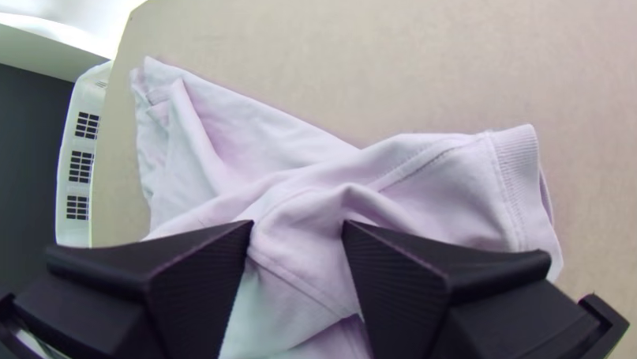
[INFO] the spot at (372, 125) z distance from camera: 181 mm
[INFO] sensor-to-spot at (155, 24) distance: 315 mm
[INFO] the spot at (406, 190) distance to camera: 125 mm
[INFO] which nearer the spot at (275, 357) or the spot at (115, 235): The spot at (275, 357)
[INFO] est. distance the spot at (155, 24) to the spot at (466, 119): 433 mm
